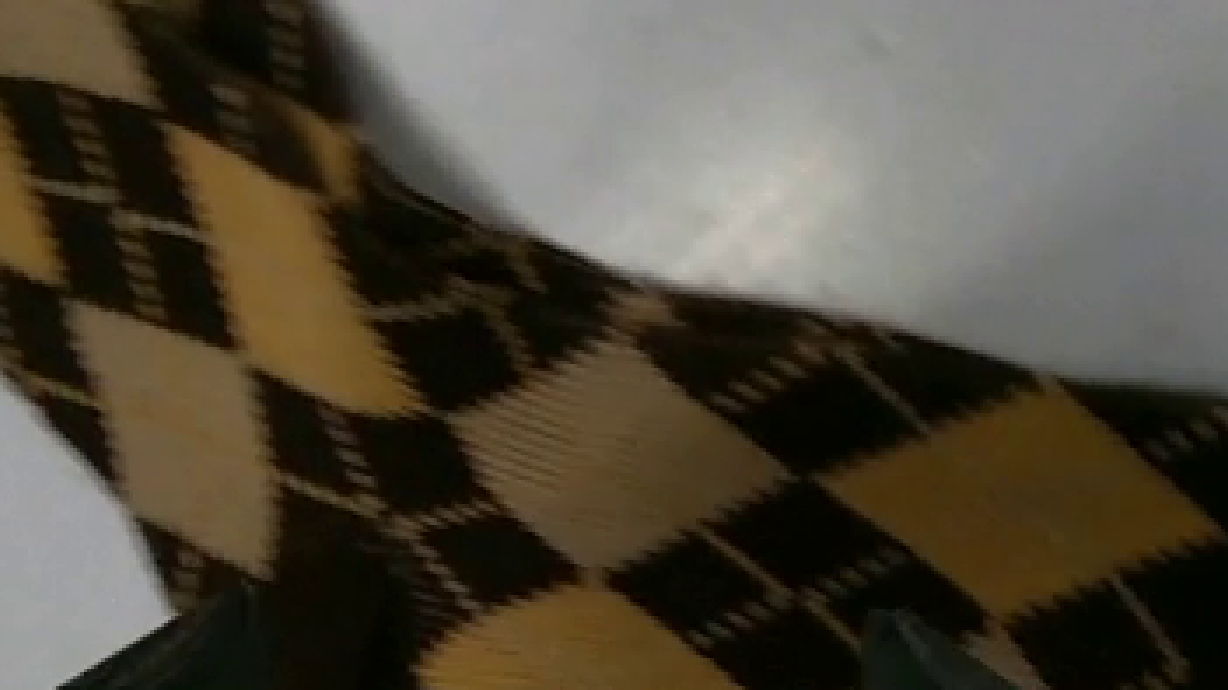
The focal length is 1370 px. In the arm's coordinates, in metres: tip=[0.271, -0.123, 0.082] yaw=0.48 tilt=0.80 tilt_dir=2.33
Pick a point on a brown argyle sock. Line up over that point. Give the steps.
Brown argyle sock: pixel (572, 523)
Going straight down, the gripper lands at: (683, 547)
Offset right in the picture ≈ -0.017 m
Offset up in the picture ≈ 0.003 m
Picture right, in the arm's axes = (cos(yaw), sin(yaw)) = (cos(0.48), sin(0.48)) = (0.887, 0.462)
Picture up, in the arm's axes = (-sin(yaw), cos(yaw)) = (-0.462, 0.887)
Move = offset right · picture right + offset up · picture up = -0.017 · (0.887, 0.462) + 0.003 · (-0.462, 0.887) = (-0.016, -0.005) m
Goal = tip + move = (0.271, -0.123) + (-0.016, -0.005) = (0.255, -0.128) m
Distance to move = √((-0.016)² + (-0.005)²) = 0.017 m
Lined up to begin with (within 0.02 m)? 0.017 < 0.02, so yes
